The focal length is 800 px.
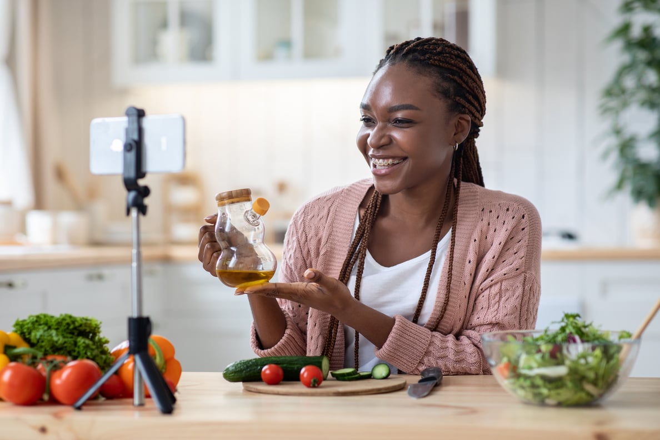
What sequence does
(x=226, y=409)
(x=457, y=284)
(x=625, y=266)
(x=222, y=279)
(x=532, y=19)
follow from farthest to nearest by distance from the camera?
(x=532, y=19) > (x=625, y=266) > (x=457, y=284) > (x=222, y=279) > (x=226, y=409)

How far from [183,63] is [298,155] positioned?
76cm

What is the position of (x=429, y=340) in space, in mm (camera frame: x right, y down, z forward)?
(198, 238, 1581)

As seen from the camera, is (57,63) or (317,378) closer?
(317,378)

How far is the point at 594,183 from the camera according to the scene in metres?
3.97

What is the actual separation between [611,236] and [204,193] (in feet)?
6.92

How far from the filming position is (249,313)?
357cm

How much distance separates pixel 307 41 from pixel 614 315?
1.91 m

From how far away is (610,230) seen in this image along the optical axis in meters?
3.97

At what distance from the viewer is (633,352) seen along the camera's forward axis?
1120 millimetres

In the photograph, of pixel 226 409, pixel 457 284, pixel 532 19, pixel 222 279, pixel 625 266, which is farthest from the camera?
pixel 532 19

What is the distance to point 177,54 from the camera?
13.0 feet

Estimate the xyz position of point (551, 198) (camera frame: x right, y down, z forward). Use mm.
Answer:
(1116, -108, 4008)

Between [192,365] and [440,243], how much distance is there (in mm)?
2071

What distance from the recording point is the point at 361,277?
184 centimetres

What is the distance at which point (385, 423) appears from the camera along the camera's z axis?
101 centimetres

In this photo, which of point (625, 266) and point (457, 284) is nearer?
point (457, 284)

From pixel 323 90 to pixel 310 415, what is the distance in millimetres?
3264

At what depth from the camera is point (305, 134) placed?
13.9 ft

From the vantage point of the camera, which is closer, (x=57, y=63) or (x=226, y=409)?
(x=226, y=409)

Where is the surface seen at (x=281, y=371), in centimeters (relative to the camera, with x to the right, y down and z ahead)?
(-8, 25, 129)

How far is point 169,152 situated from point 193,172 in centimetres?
319

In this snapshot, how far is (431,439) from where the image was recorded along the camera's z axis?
1.00 m
